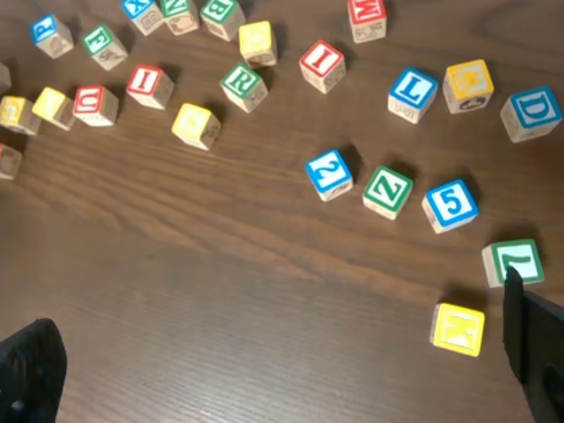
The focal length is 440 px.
The camera is separated from the blue-faced cube at <449, 204> by 33.2 cm.
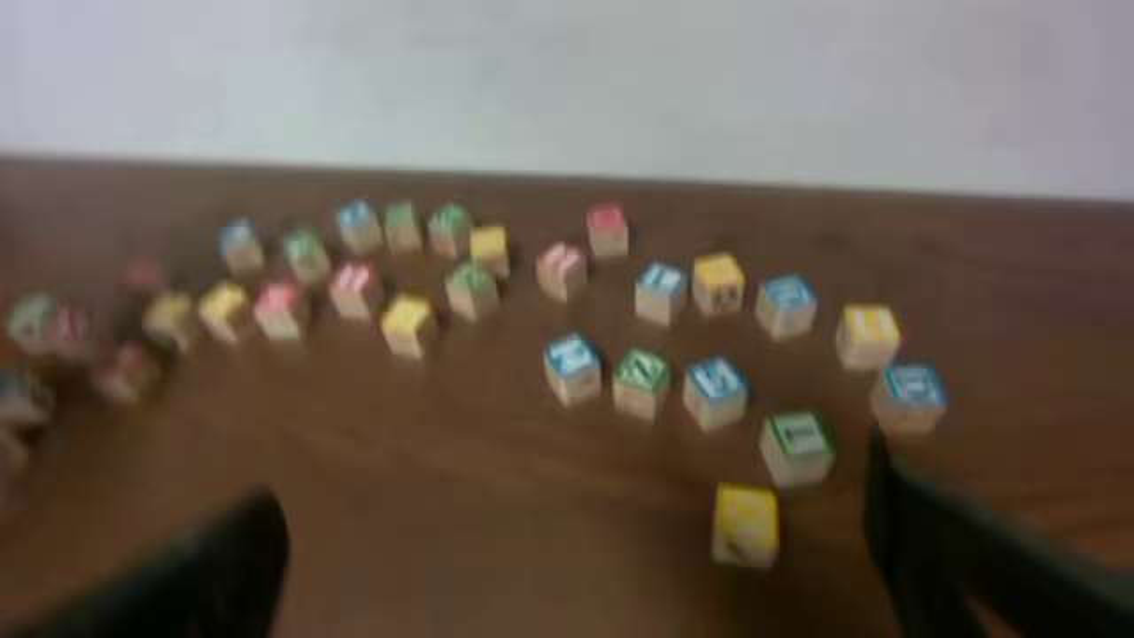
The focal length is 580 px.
The camera is separated from the blue-faced cube at <908, 397> by 35.1 cm.
